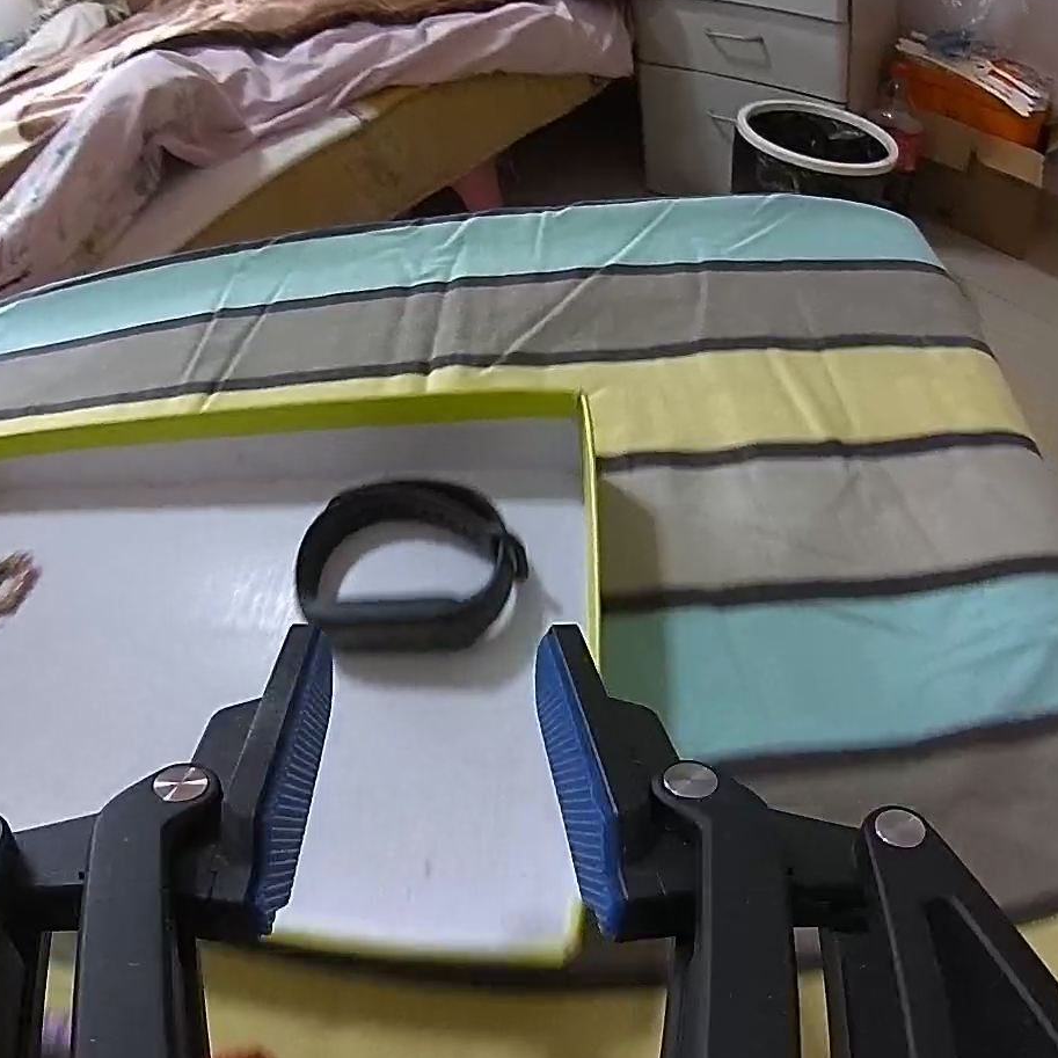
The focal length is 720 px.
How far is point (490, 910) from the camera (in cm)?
14.4
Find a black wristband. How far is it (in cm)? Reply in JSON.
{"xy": [398, 624], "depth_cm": 18.4}
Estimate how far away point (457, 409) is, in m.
0.215
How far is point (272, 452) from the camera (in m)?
0.239
